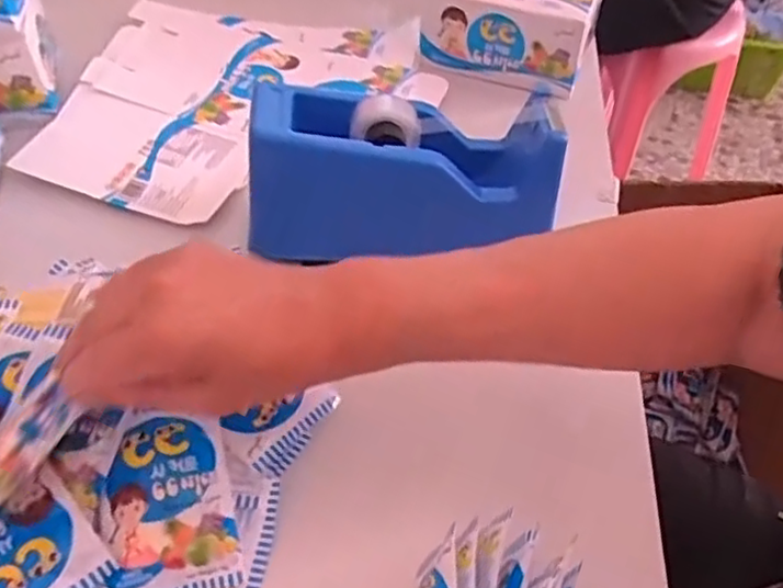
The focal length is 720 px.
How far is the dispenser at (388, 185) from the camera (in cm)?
46.8
